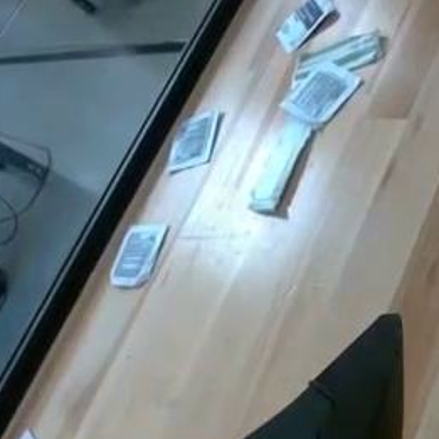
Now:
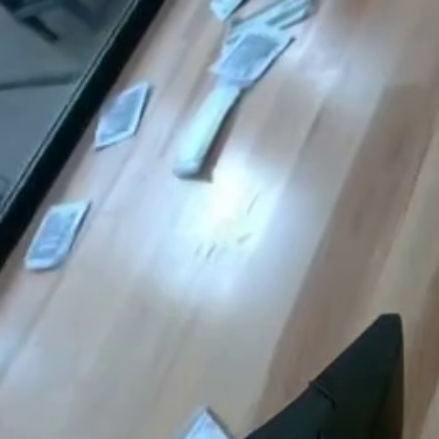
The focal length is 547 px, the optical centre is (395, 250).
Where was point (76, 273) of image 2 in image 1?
[160, 293]
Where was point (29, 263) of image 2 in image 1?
[114, 280]
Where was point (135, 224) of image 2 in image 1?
[215, 252]
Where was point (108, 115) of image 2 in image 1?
[181, 138]
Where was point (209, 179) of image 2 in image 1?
[285, 216]
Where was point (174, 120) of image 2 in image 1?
[248, 149]
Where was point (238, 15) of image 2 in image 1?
[305, 50]
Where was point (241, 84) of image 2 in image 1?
[312, 125]
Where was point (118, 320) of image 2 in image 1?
[205, 343]
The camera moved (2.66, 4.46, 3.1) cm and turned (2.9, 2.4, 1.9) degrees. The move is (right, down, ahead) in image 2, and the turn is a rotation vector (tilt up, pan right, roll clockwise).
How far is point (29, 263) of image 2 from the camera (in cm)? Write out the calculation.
Match in image 1: (114, 280)
Lens distortion: too large to triangulate
Depth: about 41.7 cm
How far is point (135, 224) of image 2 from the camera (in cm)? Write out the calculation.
Match in image 1: (215, 252)
Lens distortion: small
With the camera's turn undone = (215, 252) rotated by (-2.9, -2.4, -1.9) degrees = (190, 286)
Shift in y = 286 - 224 = 62 px
Pixels from centre = 286 - 250 = 36 px
Depth = (focal length * move down - pixels from centre * move ahead) / shift = (547 * 4.46 - 36 * 3.1) / 62 = (2439.62 - 111.6) / 62 = 2328.02 / 62 = 37.5 cm
